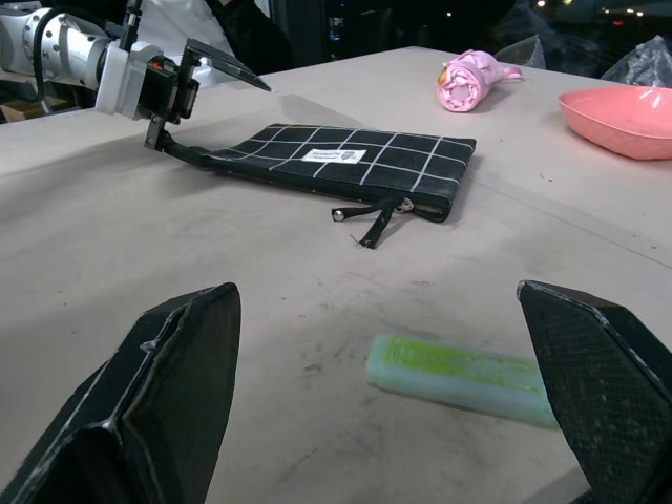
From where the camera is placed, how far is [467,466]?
15.1cm

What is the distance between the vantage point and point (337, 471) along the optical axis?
15.2cm

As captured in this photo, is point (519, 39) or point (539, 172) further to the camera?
point (519, 39)

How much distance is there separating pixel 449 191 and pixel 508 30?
0.937 meters

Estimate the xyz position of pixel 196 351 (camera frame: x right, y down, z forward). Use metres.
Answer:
(-0.023, 0.017, 0.071)

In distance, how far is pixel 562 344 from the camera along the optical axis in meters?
0.081

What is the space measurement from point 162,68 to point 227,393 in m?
0.314

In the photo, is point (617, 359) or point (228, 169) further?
point (228, 169)

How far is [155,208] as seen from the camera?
330mm

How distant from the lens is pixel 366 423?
0.549ft

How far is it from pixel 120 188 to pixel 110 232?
0.259 ft

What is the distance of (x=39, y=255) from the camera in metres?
0.284

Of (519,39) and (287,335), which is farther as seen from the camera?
(519,39)

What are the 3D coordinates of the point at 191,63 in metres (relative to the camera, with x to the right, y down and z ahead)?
(-0.114, -0.156, 0.332)

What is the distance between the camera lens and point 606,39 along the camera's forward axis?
0.872m

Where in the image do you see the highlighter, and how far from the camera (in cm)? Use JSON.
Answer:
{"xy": [463, 378], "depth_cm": 17.1}

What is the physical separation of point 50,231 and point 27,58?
0.153 m

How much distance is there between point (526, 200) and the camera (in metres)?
0.311
